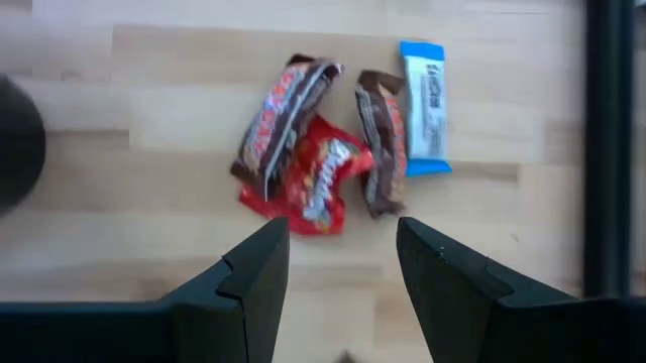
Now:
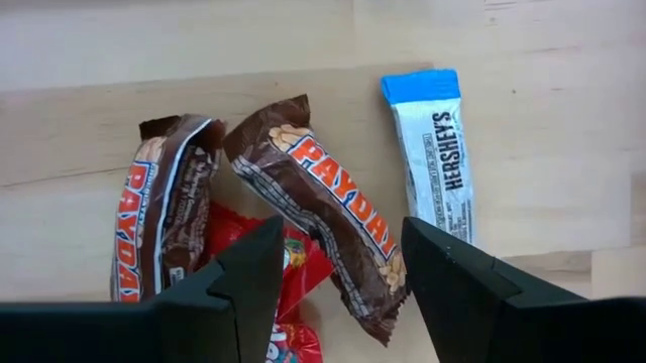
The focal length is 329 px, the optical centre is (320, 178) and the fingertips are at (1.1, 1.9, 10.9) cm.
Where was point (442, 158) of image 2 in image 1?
[430, 89]
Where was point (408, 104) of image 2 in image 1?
[414, 57]
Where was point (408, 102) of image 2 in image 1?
[414, 56]
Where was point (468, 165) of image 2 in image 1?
[445, 98]
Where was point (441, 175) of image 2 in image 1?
[428, 99]
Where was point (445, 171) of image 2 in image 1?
[431, 97]
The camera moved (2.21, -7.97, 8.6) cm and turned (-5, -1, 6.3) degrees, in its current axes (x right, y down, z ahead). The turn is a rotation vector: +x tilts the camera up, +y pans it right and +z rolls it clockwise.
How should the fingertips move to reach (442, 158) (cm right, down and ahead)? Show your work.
In image 1: (430, 89)
Lens distortion: small
Corrected for the turn = (430, 89) rotated by (5, 1, -6.3) degrees = (427, 44)
Parallax in y = 44 - 158 = -114 px
Pixels from centre = 44 - 178 = -134 px
Depth = (focal length * move down - pixels from centre * move ahead) / parallax = (329 * (-7.97) - (-134) * 8.6) / (-114) = (-2622.13 - (-1152.4)) / (-114) = -1469.73 / (-114) = 12.9 cm
Right of the camera = (x - centre x) * depth / focal length = (442 - 320) * 12.9 / 329 = 4.8 cm
Down from the camera = (y - centre y) * depth / focal length = (158 - 178) * 12.9 / 329 = -0.8 cm
Offset = (right, down, depth) - fingertips = (4.8, -0.8, 12.9) - (1.1, 1.9, 10.9) = (3.7, -2.7, 2.0) cm
Between the fingers? no
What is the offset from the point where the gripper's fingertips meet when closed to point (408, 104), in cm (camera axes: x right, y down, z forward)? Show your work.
In image 1: (414, 57)
Lens distortion: small
Corrected for the turn = (414, 57) rotated by (5, 1, -6.3) degrees = (408, 12)
Parallax in y = 12 - 104 = -92 px
Pixels from centre = 12 - 178 = -166 px
Depth = (focal length * move down - pixels from centre * move ahead) / parallax = (329 * (-7.97) - (-166) * 8.6) / (-92) = (-2622.13 - (-1427.6)) / (-92) = -1194.53 / (-92) = 13.0 cm
Right of the camera = (x - centre x) * depth / focal length = (408 - 320) * 13.0 / 329 = 3.5 cm
Down from the camera = (y - centre y) * depth / focal length = (104 - 178) * 13.0 / 329 = -2.9 cm
Offset = (right, down, depth) - fingertips = (3.5, -2.9, 13.0) - (1.1, 1.9, 10.9) = (2.4, -4.8, 2.1) cm
Between the fingers? no
